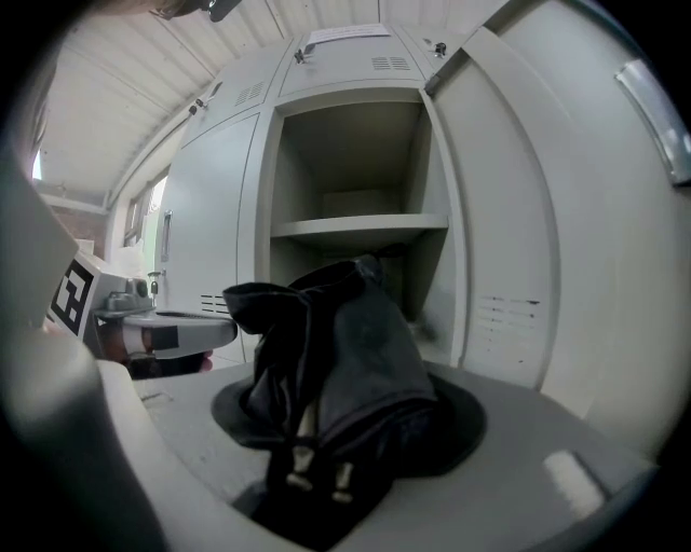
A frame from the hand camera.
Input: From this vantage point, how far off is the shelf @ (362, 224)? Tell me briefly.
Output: 23 cm from the camera.
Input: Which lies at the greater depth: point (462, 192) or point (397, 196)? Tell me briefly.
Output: Point (397, 196), by depth.
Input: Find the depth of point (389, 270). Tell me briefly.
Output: 56 cm.
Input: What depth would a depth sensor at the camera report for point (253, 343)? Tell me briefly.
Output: Approximately 20 cm.
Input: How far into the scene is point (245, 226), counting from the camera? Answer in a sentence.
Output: It's 19 cm away.
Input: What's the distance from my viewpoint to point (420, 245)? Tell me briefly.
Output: 35 cm from the camera.
